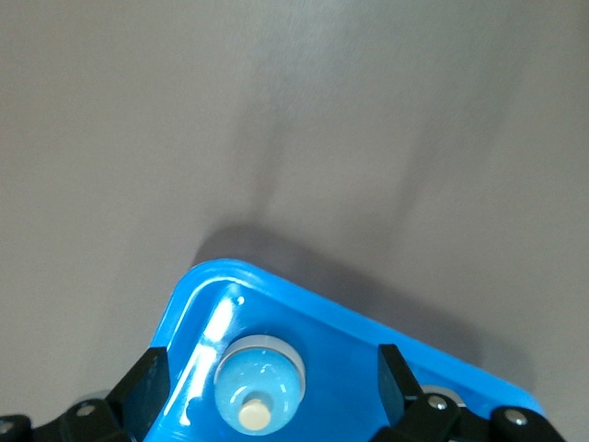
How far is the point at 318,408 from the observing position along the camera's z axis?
10.60 inches

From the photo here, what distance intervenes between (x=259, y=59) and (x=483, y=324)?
0.787 feet

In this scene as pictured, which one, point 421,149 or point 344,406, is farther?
point 344,406

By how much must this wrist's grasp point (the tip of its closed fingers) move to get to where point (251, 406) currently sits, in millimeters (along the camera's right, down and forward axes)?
(-17, 53, 54)

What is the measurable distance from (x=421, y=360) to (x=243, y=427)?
12.3 cm

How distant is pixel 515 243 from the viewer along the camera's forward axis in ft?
0.79

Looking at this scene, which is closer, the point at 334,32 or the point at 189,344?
the point at 334,32

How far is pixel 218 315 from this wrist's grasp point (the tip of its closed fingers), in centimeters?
9.8

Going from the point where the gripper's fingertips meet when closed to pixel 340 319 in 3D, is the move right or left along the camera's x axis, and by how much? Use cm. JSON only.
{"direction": "right", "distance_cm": 3.8}

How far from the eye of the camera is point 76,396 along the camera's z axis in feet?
0.90

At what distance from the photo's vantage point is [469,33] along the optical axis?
213mm

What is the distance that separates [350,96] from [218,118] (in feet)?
0.28

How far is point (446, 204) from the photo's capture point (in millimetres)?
237

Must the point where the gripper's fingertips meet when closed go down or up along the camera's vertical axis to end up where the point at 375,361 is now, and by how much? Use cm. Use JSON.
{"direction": "down", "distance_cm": 4.2}

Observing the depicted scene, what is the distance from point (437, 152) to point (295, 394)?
18.3 centimetres

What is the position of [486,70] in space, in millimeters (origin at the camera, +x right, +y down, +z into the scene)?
(117, -94, 218)

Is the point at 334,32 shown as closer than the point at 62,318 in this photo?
Yes

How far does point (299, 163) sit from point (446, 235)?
0.11 m

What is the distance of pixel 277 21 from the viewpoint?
8.43 inches

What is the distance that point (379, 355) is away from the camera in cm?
14.5

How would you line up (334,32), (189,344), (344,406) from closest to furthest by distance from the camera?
(334,32)
(189,344)
(344,406)

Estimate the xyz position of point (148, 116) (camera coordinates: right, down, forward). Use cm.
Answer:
(-9.5, -6.8, 22.8)

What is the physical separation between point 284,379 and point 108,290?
0.14 metres

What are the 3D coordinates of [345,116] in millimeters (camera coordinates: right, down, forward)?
(31, -67, 226)

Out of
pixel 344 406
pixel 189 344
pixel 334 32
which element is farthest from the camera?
pixel 344 406

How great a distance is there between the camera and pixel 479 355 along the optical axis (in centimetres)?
26.3

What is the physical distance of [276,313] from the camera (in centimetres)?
25.2
